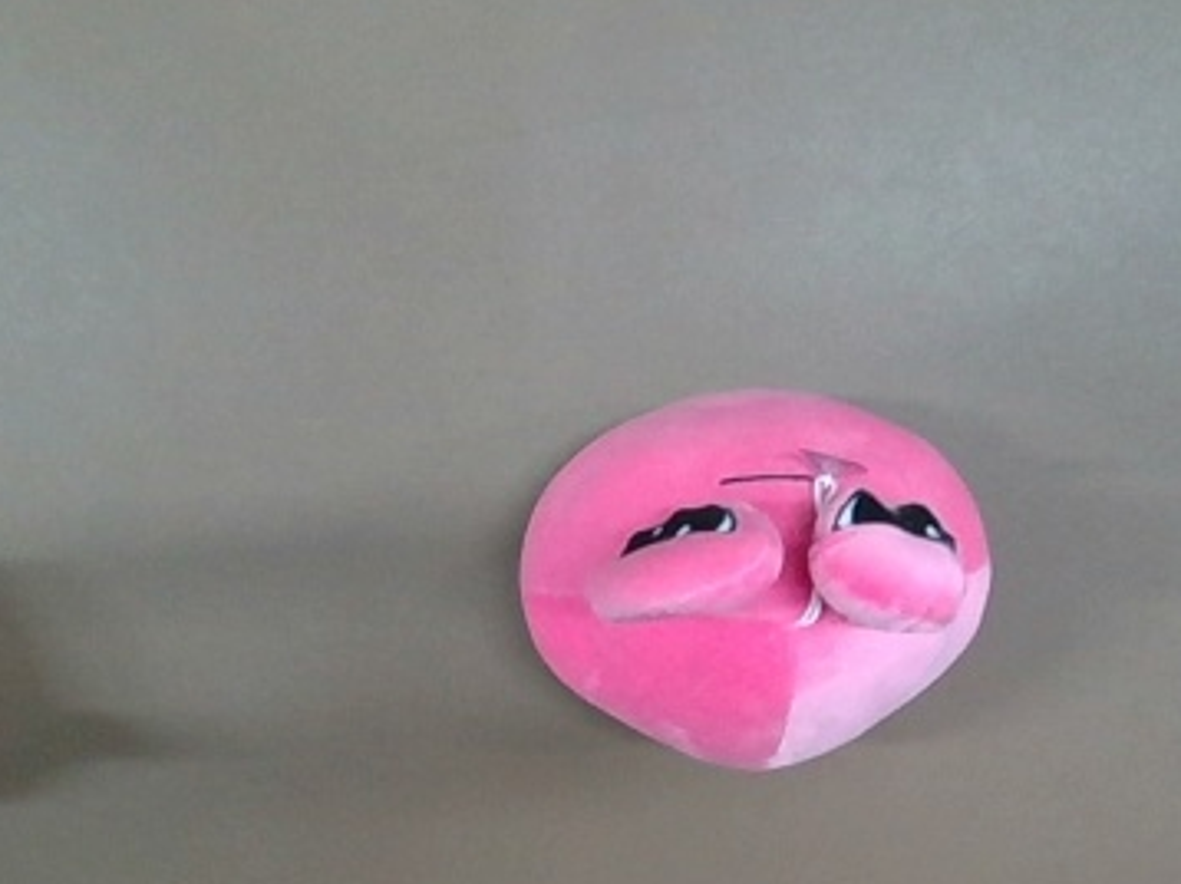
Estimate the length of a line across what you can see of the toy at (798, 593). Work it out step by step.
True span: about 17.5 cm
Endpoints: (559, 474), (945, 667)
Apparent span = sqrt((945 - 559)^2 + (667 - 474)^2) = 432 px
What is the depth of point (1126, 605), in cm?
59.1
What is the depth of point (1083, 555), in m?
0.587
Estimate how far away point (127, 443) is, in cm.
59.6
